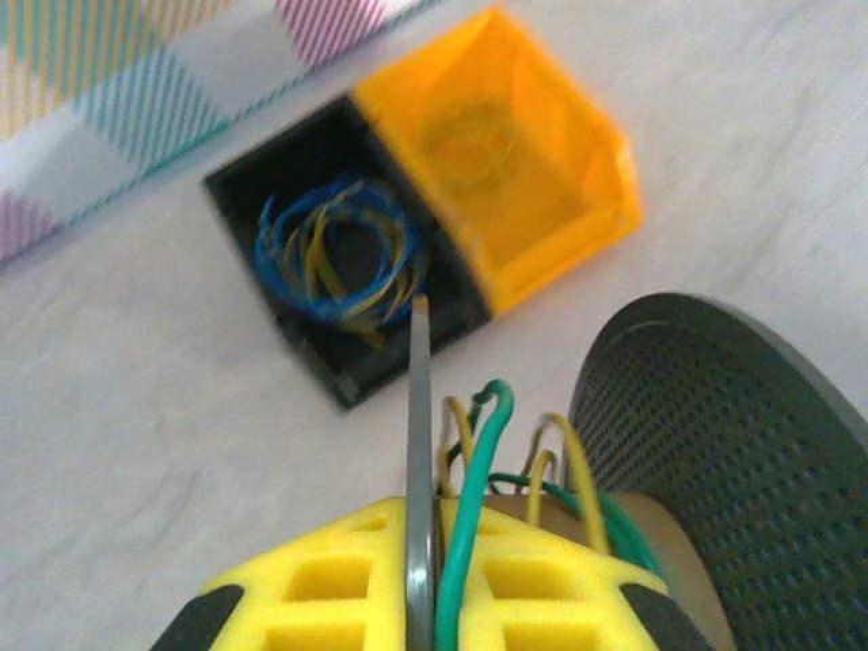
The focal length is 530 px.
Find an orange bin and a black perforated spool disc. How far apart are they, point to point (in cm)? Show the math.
Orange bin: at (522, 170), depth ≈ 41.2 cm
Black perforated spool disc: at (700, 414), depth ≈ 11.6 cm
Gap across the image ≈ 14.1 cm
Depth gap = 41.2 - 11.6 = 29.6 cm
Distance = √(gap across the image² + depth gap²) = √(14.1² + 29.6²) = 32.8 cm
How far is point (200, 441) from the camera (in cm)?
38.8
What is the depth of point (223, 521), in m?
0.37
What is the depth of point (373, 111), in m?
0.35
